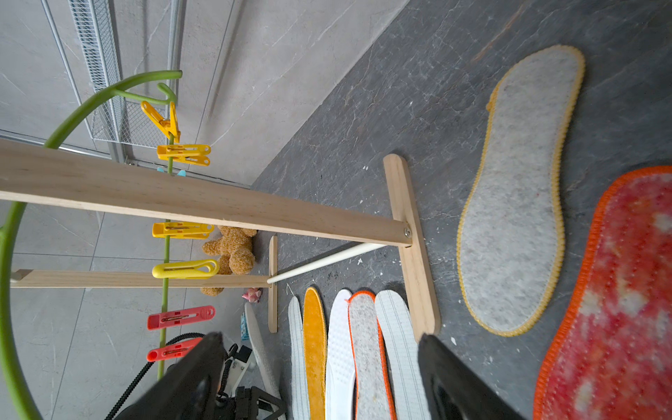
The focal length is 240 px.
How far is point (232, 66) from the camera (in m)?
0.487
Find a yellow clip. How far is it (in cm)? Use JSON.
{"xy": [173, 270], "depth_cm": 21.3}
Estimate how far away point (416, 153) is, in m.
0.310
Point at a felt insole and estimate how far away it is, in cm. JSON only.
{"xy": [512, 228], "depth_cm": 20.7}
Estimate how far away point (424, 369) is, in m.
0.090
